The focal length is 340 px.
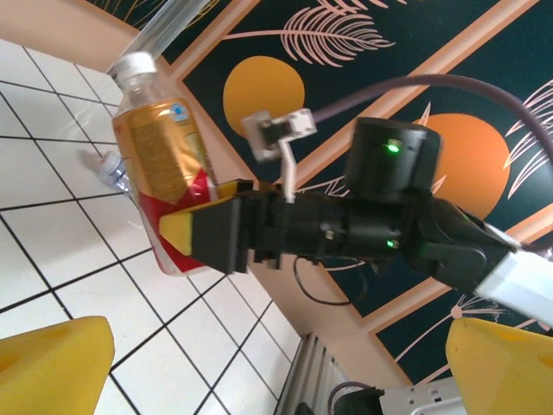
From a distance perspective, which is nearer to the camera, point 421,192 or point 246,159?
point 421,192

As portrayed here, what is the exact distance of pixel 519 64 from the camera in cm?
59.8

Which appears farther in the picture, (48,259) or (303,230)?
(48,259)

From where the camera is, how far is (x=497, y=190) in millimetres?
637

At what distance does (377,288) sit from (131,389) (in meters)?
0.521

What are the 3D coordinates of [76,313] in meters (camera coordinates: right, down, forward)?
(-0.203, 0.106, 0.347)

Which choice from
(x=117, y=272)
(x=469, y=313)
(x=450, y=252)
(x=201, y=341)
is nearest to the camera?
(x=450, y=252)

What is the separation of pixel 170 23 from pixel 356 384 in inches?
34.18

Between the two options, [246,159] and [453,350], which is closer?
[453,350]

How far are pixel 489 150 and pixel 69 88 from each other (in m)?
0.761

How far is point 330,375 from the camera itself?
0.701 metres

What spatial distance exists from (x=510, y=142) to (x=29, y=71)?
82.2 cm

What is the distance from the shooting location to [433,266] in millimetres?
282

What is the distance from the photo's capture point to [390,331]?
725 millimetres

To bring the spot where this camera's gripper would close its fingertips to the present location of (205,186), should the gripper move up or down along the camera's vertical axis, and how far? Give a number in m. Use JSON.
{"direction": "up", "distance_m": 0.054}

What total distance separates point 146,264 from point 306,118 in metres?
0.325

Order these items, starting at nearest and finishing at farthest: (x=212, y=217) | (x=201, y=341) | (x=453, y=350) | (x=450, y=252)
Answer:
(x=453, y=350), (x=212, y=217), (x=450, y=252), (x=201, y=341)

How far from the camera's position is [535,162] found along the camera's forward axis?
24.23 inches

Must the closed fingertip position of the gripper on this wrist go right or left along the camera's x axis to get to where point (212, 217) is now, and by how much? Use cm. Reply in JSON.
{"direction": "left", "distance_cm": 4.7}

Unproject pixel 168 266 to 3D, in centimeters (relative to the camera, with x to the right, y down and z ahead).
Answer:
(-9.2, 4.9, 29.4)

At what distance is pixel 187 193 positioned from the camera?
0.907 feet

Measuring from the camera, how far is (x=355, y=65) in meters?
0.666

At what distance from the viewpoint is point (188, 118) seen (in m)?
0.281

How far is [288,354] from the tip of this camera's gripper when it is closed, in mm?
582

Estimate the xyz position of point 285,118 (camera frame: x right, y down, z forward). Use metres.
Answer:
(0.008, -0.072, 0.268)

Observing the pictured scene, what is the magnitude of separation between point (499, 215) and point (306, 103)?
433 mm

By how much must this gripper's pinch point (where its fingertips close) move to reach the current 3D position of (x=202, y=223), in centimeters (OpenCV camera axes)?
(-5.5, -2.4, 15.9)
